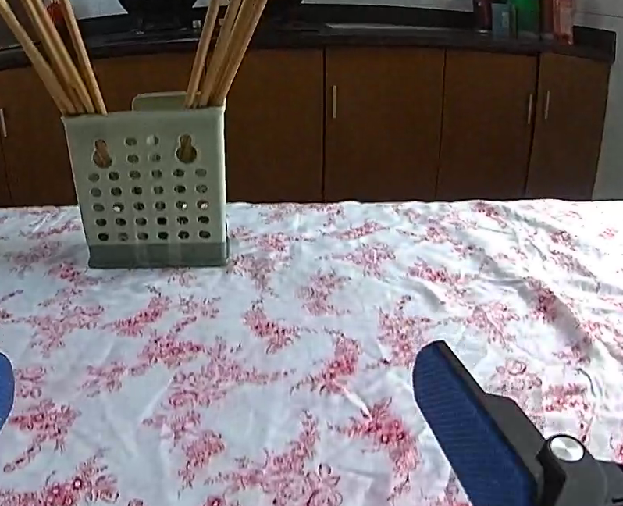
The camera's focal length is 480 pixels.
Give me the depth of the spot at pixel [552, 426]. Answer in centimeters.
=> 25.9 centimeters
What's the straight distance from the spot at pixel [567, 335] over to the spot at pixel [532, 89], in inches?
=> 58.7 inches
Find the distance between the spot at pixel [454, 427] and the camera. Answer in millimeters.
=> 99 millimeters
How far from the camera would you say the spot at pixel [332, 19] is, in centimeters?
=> 189.2 centimeters
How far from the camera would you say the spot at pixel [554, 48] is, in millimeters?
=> 1486 millimeters
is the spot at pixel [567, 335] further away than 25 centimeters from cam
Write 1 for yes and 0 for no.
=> 1
